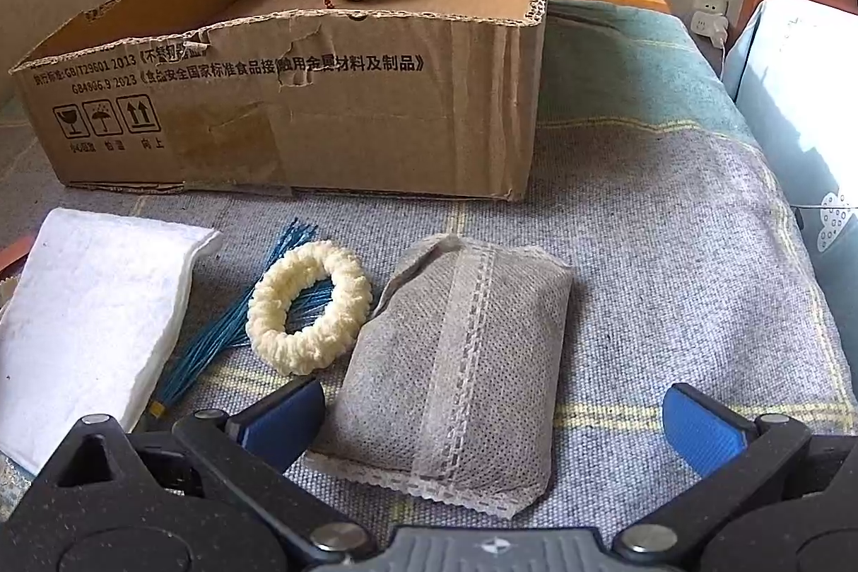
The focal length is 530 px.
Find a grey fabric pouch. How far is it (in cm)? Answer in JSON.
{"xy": [457, 351], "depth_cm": 13.9}
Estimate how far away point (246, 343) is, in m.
0.161
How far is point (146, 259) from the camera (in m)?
0.151
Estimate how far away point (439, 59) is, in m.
0.158
